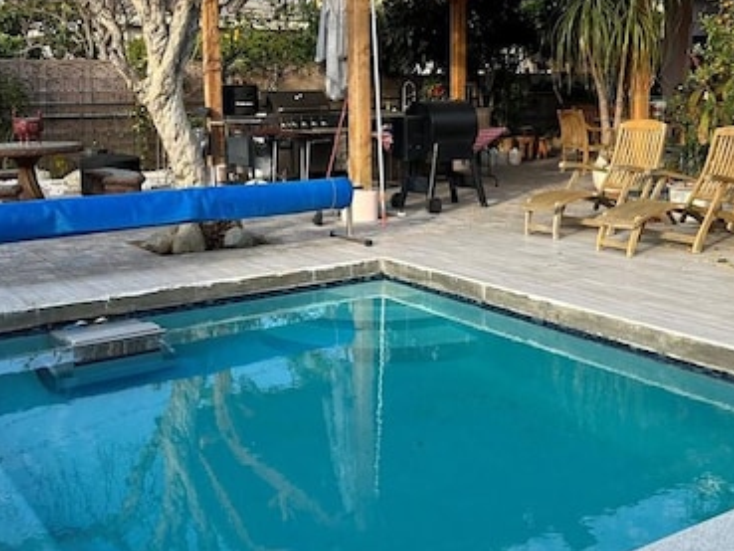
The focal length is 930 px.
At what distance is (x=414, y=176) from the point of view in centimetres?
1018

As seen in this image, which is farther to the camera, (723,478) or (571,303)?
(571,303)

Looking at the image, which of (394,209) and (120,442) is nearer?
(120,442)

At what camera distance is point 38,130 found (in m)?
10.4

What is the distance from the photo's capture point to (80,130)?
13.5 metres

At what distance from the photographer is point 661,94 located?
48.9 feet

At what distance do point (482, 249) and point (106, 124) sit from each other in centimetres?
795

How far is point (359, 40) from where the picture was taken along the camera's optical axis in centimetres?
835

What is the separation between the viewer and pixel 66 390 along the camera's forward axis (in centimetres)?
526

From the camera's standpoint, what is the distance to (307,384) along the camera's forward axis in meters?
5.40

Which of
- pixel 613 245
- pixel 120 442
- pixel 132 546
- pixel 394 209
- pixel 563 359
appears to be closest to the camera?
pixel 132 546

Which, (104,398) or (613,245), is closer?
(104,398)

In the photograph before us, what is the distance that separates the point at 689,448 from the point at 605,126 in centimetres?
655

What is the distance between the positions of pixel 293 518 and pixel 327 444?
30.5 inches

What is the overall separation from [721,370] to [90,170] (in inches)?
284

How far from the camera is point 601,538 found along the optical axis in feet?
11.7

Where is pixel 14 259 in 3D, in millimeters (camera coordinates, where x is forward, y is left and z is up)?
(7650, 2849, 137)

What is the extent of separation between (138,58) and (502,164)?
5.70m

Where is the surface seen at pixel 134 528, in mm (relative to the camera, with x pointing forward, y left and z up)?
(3721, 898, -971)

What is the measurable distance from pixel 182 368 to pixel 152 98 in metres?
2.80

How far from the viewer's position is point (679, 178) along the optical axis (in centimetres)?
805

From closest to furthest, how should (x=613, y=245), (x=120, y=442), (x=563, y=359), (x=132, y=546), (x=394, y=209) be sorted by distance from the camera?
(x=132, y=546), (x=120, y=442), (x=563, y=359), (x=613, y=245), (x=394, y=209)

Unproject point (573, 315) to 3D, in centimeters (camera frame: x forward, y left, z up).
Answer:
(568, -126, -24)
